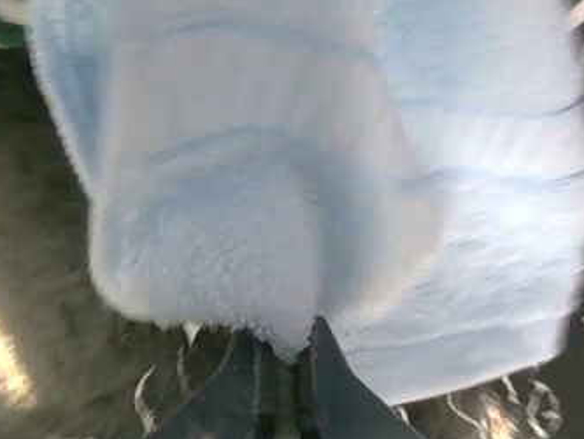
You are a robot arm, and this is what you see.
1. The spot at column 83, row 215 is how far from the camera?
18 cm
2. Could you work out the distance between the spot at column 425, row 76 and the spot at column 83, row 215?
9 cm
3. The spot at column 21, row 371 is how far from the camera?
19 cm
